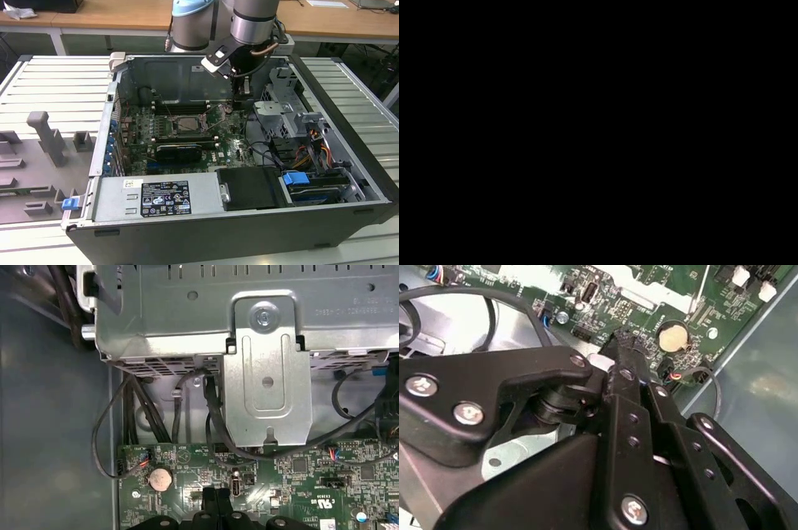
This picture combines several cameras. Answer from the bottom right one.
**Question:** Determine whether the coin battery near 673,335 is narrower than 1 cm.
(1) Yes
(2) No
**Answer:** 2

